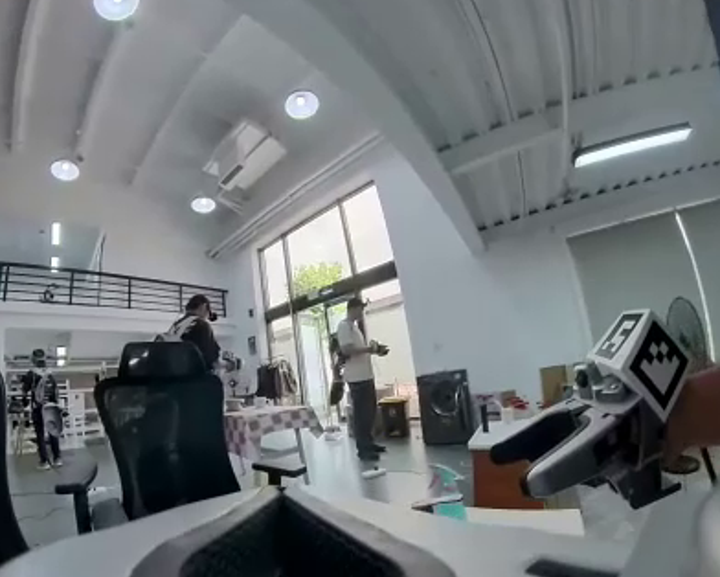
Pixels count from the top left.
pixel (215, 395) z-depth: 97 centimetres
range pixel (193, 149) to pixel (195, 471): 631 centimetres
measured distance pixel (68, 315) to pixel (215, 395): 527 centimetres
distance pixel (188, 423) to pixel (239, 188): 618 centimetres
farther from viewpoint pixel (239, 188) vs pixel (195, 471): pixel (239, 188)
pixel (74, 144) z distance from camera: 362 centimetres
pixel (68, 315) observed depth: 334 centimetres
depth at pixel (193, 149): 505 centimetres
